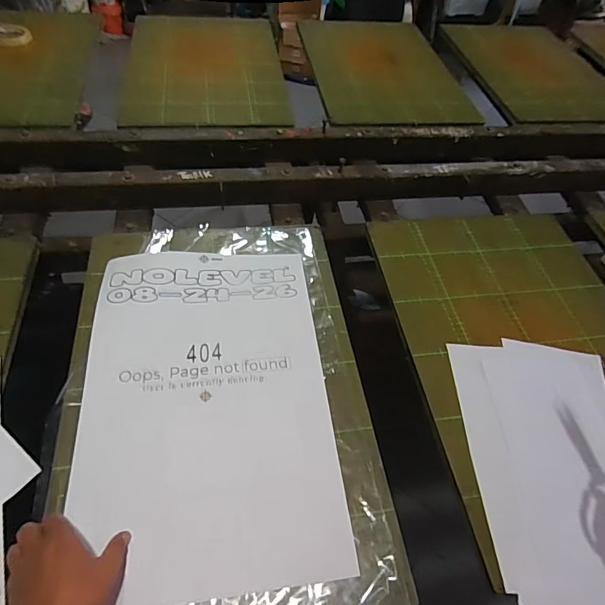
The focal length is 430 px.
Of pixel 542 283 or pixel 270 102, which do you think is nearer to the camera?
pixel 542 283

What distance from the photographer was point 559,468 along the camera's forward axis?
56.3cm

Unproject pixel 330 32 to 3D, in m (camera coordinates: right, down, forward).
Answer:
(0.085, -0.824, 1.321)

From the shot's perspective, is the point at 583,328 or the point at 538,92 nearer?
the point at 583,328

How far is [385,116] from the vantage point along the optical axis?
103.3 centimetres

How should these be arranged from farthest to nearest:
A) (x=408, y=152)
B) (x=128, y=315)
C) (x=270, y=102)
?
(x=270, y=102)
(x=408, y=152)
(x=128, y=315)

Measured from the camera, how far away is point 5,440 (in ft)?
1.733

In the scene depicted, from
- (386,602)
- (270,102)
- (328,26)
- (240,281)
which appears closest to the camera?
(386,602)

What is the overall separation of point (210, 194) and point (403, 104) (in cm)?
58.8

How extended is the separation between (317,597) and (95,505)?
0.879 ft

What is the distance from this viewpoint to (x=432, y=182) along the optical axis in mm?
849

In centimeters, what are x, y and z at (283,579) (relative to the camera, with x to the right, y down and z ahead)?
(-2.1, 30.7, 47.7)

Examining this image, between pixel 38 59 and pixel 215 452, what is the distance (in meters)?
1.071

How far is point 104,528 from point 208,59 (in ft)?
3.622

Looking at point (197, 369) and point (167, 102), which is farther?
point (167, 102)

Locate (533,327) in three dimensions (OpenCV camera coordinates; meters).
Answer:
(0.375, 0.041, 0.701)

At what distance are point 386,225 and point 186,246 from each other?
1.198 feet

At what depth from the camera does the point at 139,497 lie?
51.1 centimetres

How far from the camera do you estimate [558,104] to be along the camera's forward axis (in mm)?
1125

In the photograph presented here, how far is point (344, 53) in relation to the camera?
1.242 m

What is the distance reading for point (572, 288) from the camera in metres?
0.739

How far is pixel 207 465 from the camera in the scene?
0.549 m

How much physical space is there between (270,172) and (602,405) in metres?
0.655
